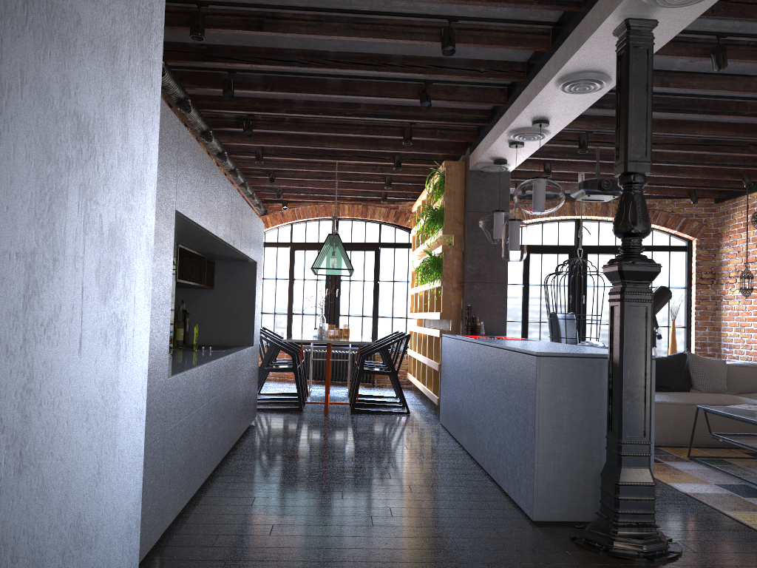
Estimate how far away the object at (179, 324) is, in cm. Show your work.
Edges: (181, 305), (178, 348)
True size: about 34.7 cm
Size in the image = sqrt((181 - 178)^2 + (348 - 305)^2) = 43 px
Focal length: about 660 px
Distance from the camera = focal length * true size / size in the image = 660 * 34.7 / 43 = 532.6 cm
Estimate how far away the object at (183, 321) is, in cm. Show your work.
Edges: (182, 300), (182, 348)
True size: about 39.9 cm
Size in the image = 348 - 300 = 48 px
Distance from the camera = focal length * true size / size in the image = 660 * 39.9 / 48 = 548.6 cm
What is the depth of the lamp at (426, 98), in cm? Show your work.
Edges: (424, 82), (428, 109)
True size: about 19.9 cm
Size in the image = sqrt((428 - 424)^2 + (109 - 82)^2) = 27 px
Distance from the camera = focal length * true size / size in the image = 660 * 19.9 / 27 = 486.4 cm
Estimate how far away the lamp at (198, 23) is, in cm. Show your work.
Edges: (198, 5), (198, 41)
True size: about 20.8 cm
Size in the image = 41 - 5 = 36 px
Distance from the camera = focal length * true size / size in the image = 660 * 20.8 / 36 = 381.3 cm
